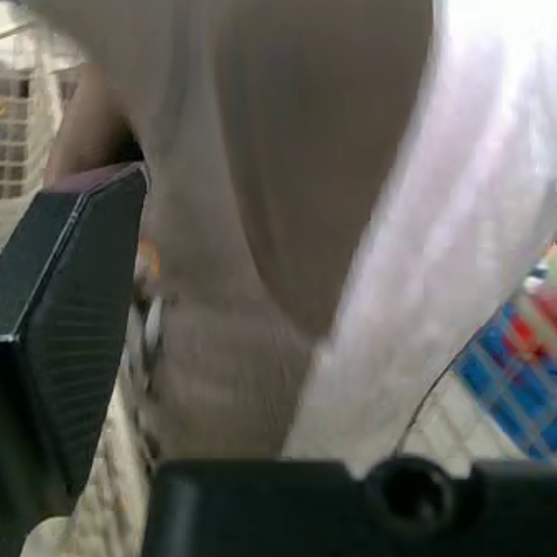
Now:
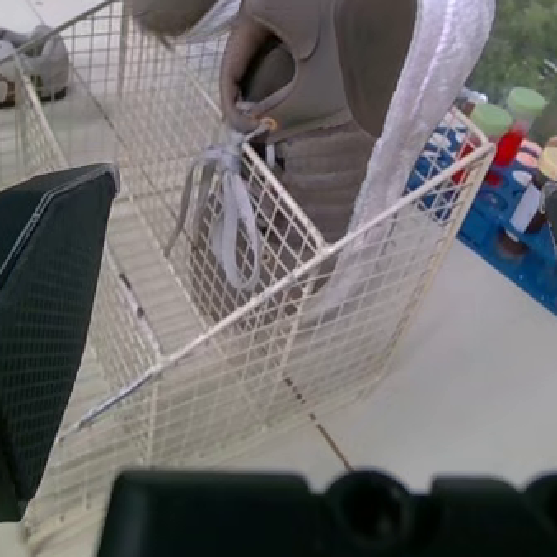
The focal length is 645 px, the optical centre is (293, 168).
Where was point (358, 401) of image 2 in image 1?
out of view
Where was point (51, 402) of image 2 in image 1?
on the gripper
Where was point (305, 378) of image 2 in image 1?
out of view
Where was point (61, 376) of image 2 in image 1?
on the gripper
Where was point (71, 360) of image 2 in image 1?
on the gripper
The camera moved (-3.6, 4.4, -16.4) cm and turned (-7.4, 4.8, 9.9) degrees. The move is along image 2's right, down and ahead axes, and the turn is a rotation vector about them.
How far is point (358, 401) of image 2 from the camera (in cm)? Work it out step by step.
In image 1: out of view, so can't triangulate
Depth by eye ≈ 40.8 cm
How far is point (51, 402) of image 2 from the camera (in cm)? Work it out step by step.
In image 1: it moves with the camera, so can't triangulate
Depth by eye ≈ 7.5 cm
